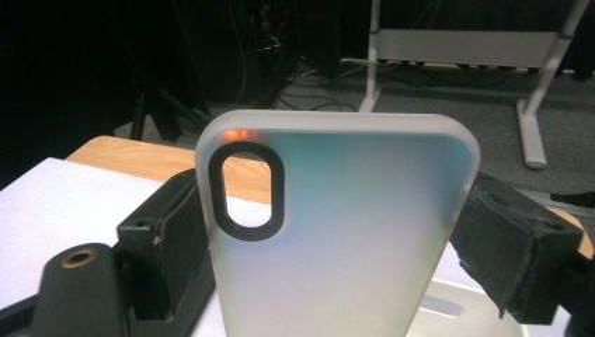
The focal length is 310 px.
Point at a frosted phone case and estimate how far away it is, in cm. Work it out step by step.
Location: (337, 232)
Edge pixels: (205, 223), (455, 223)
Size in pixels = 455 - 205 = 250 px
Real size ~ 6.8 cm
Distance from the camera = focal length * real size / size in pixels = 310 * 6.8 / 250 = 8.4 cm
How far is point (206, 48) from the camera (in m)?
1.420
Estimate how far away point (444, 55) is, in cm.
139.1
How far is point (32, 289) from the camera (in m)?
0.342
